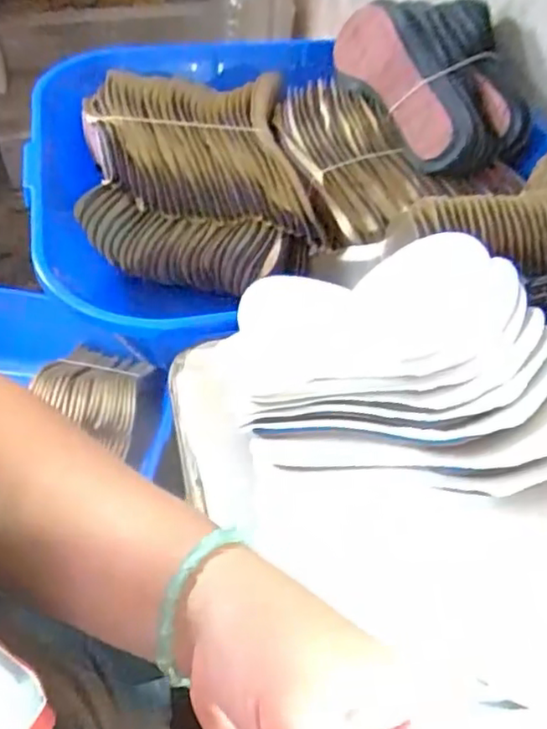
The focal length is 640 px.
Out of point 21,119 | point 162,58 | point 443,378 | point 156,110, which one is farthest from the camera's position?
point 21,119

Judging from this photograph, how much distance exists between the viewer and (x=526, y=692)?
0.39m

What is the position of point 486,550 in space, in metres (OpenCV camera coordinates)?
(0.134, 0.118, 0.411)

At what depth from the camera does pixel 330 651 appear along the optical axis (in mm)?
208

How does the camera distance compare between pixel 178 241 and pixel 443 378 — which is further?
pixel 178 241

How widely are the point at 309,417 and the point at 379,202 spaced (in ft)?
1.32

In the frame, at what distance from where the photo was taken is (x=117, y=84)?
2.507ft

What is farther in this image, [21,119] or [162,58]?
[21,119]

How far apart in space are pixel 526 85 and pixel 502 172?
16.1cm

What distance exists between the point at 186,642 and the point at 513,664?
0.25 m

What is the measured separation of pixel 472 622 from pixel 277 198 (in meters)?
0.49

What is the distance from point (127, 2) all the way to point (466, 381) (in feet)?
6.39

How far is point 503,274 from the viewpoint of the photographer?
52.6 cm

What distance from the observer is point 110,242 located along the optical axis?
732 millimetres

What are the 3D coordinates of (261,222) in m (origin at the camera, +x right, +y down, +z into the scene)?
(-0.014, -0.163, 0.741)

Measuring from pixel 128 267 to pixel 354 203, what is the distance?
0.901ft

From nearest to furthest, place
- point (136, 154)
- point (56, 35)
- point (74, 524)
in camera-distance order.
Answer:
point (74, 524) → point (136, 154) → point (56, 35)

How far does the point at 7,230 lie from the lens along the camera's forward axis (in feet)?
5.77

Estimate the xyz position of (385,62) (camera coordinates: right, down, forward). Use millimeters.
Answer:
(133, -361, 781)

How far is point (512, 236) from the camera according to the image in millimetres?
615

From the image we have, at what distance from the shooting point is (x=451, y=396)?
1.515 feet

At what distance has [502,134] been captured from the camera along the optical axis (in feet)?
2.53

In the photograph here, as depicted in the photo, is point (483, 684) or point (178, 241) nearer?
point (483, 684)
